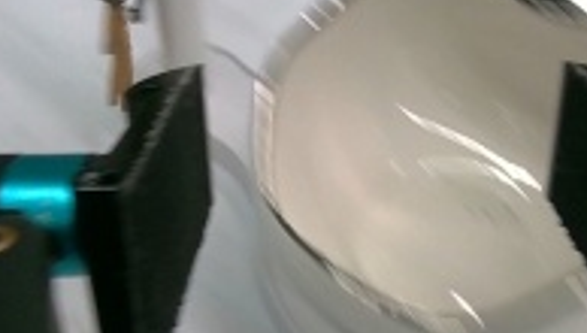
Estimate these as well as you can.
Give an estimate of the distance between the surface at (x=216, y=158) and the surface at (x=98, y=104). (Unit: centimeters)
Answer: 7.0 cm
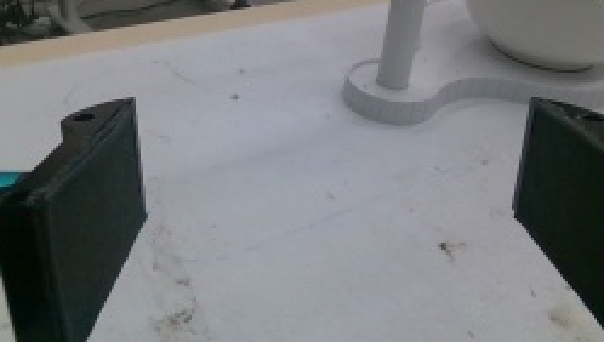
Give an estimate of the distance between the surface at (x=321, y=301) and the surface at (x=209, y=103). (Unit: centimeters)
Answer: 15.2 cm
